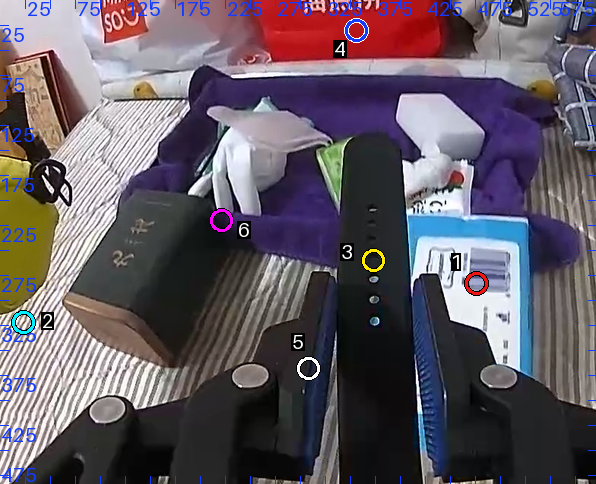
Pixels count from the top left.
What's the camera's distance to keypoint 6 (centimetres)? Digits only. 37.3
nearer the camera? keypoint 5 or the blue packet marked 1 keypoint 5
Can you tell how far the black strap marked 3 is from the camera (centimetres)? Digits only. 13.1
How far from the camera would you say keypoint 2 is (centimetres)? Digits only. 39.8
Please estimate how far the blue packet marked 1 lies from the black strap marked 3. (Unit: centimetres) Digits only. 14.8
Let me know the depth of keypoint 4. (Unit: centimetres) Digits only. 50.3
